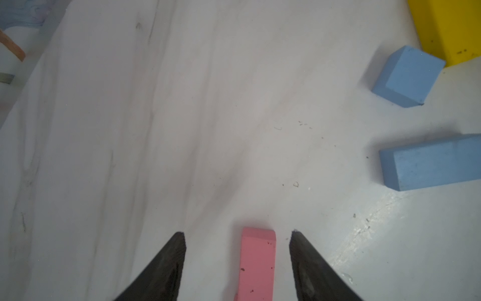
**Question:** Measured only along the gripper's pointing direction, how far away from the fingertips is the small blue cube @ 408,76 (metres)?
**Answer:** 0.064 metres.

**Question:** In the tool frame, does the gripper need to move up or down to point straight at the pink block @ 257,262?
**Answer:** Down.

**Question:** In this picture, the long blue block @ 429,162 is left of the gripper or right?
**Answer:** Right.

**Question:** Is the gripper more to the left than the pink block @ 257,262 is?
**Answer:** Yes.

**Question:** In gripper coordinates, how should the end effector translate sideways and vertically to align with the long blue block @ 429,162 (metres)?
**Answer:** Right: 0.134 metres, then up: 0.025 metres.

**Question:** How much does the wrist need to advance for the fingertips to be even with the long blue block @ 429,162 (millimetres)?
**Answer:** 38 millimetres.

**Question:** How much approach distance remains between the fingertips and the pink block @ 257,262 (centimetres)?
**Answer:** 2.1 centimetres.

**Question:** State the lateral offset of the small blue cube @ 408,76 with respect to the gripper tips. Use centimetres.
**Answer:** Right: 12.0 centimetres.

